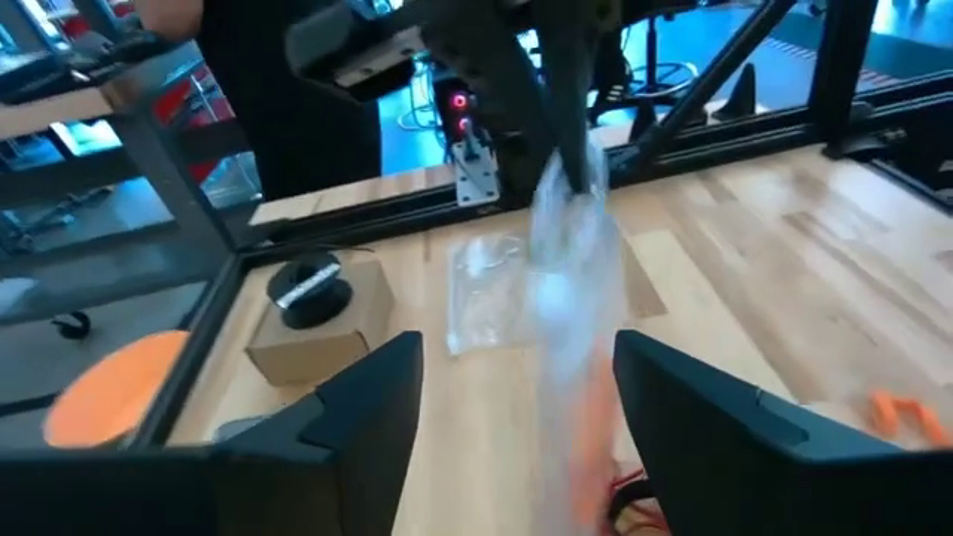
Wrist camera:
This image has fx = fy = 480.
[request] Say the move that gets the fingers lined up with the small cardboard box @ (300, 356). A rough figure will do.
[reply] Slide 17 centimeters to the left and 16 centimeters down.
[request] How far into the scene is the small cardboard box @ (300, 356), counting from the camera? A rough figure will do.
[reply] Roughly 42 centimeters from the viewpoint.
